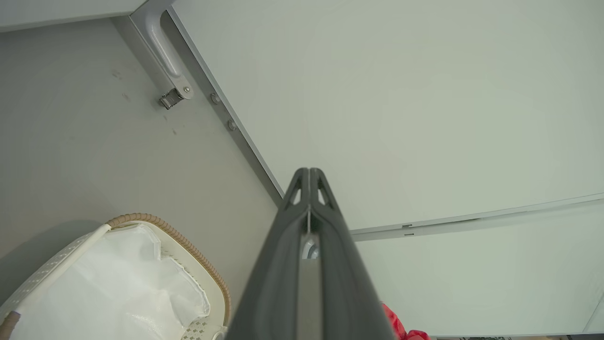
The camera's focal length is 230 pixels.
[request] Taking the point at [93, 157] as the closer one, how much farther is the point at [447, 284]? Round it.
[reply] about 24 in
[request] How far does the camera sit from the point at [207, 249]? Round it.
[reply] about 23 in
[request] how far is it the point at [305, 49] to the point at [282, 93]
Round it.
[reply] about 5 in
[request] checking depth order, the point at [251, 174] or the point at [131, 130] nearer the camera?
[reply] the point at [131, 130]
